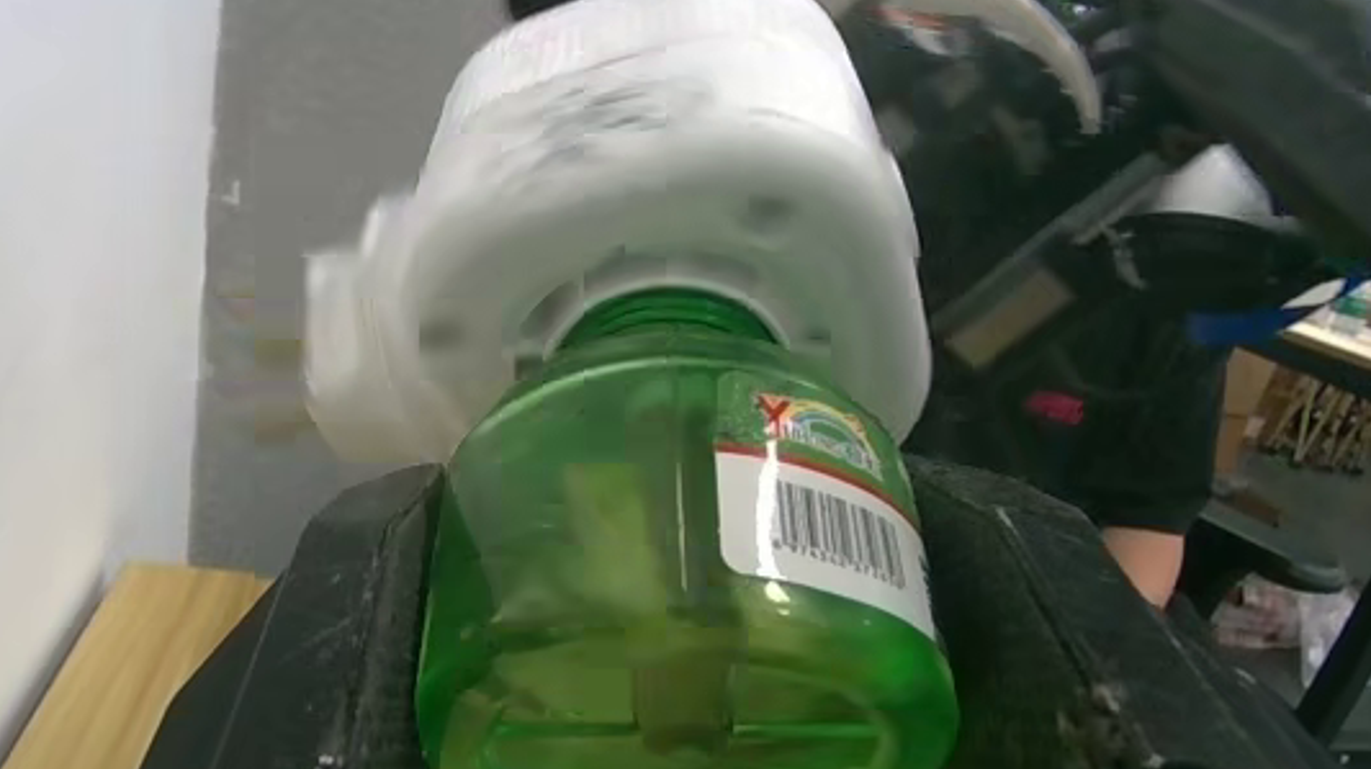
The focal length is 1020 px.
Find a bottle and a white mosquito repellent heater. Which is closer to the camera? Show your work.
Bottle: pixel (675, 603), depth ≈ 6.7 cm
White mosquito repellent heater: pixel (659, 140), depth ≈ 9.1 cm
Comparison: 6.7 < 9.1
Answer: bottle
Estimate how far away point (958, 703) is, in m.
0.078
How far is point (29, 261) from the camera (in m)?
0.387
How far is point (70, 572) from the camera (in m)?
0.465
